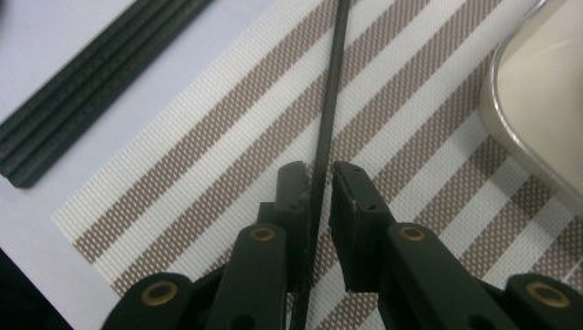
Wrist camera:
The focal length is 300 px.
The striped placemat at (206, 158) appears at a camera distance of 12.2 cm.
The thin black chopstick at (332, 88) appears at a camera distance of 12.4 cm.
The point at (560, 143) appears at a camera distance of 12.0 cm.
The point at (208, 55) appears at a camera distance of 12.8 cm.
The point at (234, 112) appears at a camera distance of 12.5 cm.
